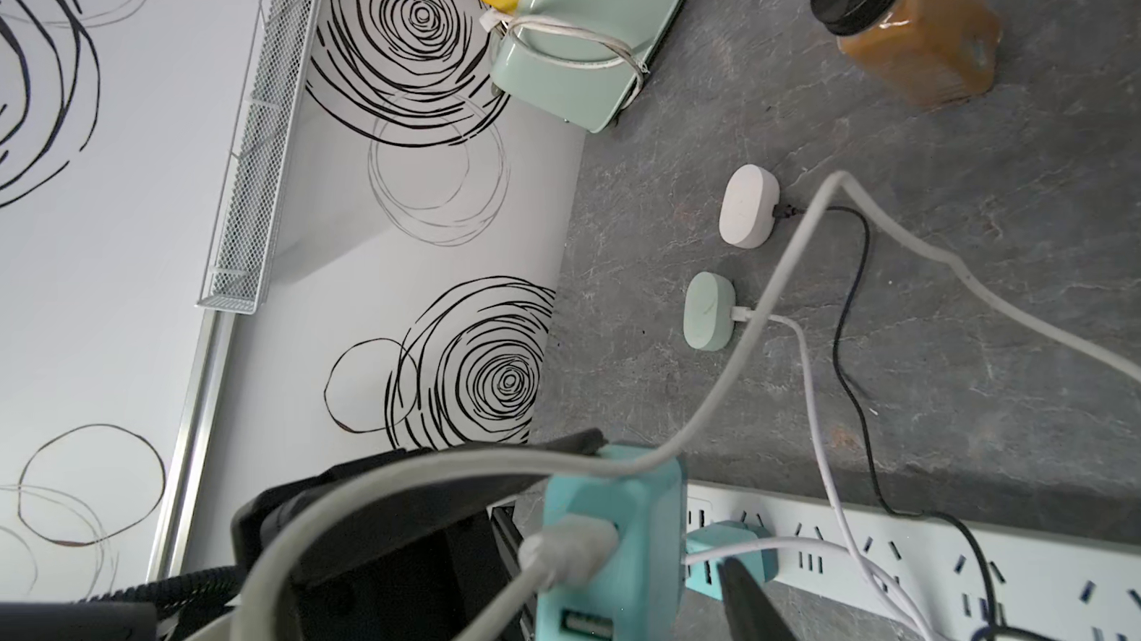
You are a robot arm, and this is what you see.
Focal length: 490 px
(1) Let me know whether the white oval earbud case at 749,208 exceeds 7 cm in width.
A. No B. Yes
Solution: A. No
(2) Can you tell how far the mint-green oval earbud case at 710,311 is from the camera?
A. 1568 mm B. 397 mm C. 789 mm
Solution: B. 397 mm
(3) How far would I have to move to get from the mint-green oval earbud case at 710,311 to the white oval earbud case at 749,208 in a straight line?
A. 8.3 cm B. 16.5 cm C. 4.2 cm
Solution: A. 8.3 cm
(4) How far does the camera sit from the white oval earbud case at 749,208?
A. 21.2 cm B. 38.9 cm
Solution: B. 38.9 cm
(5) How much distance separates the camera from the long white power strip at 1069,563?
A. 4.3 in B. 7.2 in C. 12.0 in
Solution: B. 7.2 in
